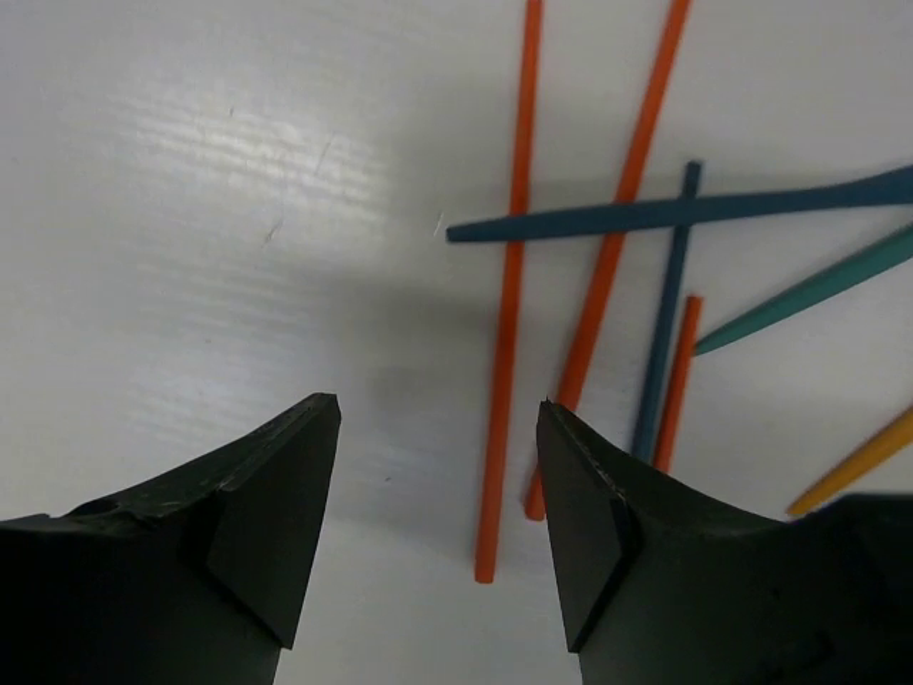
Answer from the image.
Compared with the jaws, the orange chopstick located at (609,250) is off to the right.
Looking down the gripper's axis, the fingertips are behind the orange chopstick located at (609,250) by 5.0 cm.
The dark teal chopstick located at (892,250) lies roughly 15.2 cm from the fingertips.
